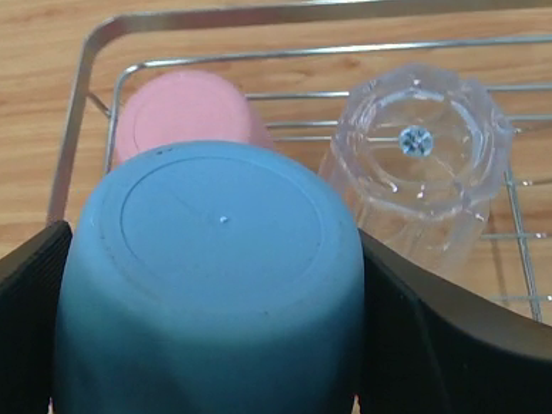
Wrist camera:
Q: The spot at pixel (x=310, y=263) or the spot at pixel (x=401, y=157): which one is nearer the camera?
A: The spot at pixel (x=310, y=263)
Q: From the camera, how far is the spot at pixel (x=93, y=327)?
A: 8.5 cm
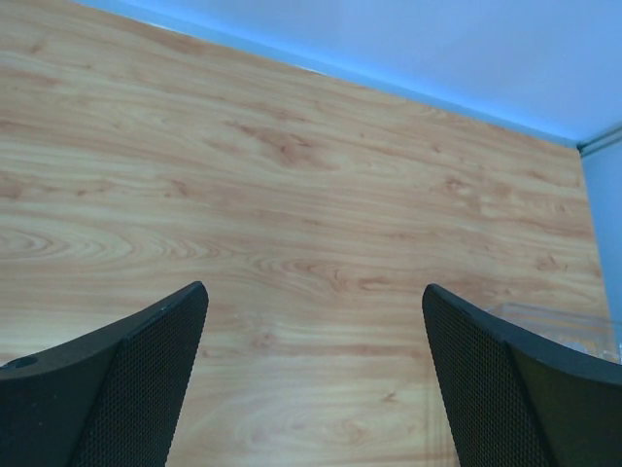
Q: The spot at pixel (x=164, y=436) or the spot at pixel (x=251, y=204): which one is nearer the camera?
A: The spot at pixel (x=164, y=436)
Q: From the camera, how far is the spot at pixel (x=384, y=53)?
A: 62.0 cm
